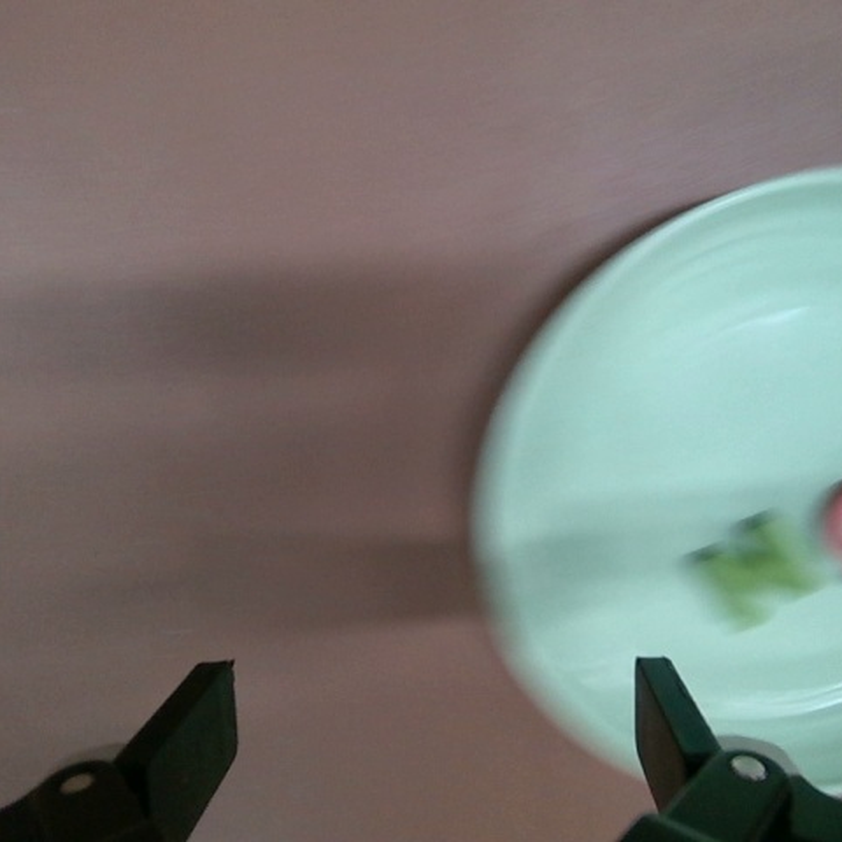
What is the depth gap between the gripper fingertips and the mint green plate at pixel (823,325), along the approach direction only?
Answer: Looks like 2.0 inches.
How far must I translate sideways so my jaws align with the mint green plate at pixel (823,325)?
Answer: Roughly 4.6 inches right.
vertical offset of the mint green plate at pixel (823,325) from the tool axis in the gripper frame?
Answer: It's 3.3 inches up in the gripper's frame.
